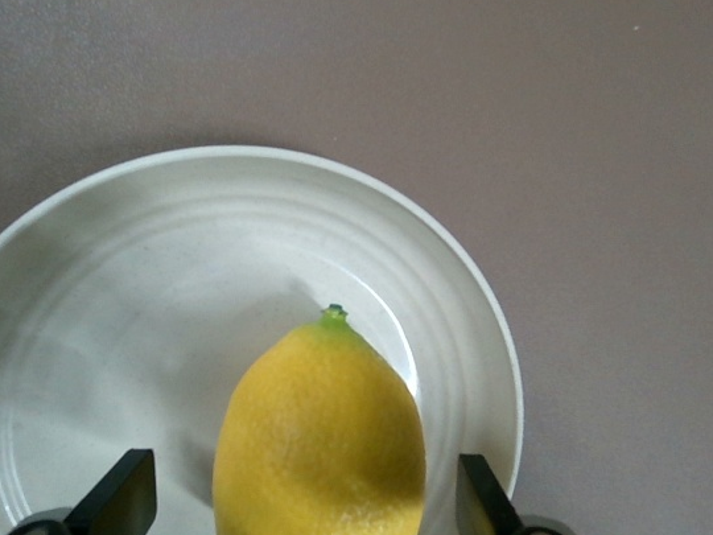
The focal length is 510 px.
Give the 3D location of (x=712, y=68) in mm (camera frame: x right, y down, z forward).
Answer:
(151, -84, 224)

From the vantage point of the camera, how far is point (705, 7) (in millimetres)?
219

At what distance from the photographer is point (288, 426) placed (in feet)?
0.434

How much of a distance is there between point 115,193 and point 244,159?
39 mm

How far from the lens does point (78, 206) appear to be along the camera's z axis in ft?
0.468

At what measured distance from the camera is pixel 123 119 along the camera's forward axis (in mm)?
167

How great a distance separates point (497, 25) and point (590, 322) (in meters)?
0.127

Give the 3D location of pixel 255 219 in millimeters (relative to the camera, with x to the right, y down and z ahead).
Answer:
(-33, -16, 168)

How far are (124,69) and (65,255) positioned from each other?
0.210ft

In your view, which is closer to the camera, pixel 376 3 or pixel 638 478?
pixel 376 3

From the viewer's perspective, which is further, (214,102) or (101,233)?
(214,102)

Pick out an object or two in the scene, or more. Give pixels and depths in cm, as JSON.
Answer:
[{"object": "lemon", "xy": [320, 464], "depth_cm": 12.8}]

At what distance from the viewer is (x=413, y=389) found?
192 millimetres

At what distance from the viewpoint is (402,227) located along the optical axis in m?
0.176

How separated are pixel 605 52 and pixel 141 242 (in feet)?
0.628

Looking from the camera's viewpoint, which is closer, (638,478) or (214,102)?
(214,102)

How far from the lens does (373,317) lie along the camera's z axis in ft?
0.607

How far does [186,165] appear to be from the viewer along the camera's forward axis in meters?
0.149
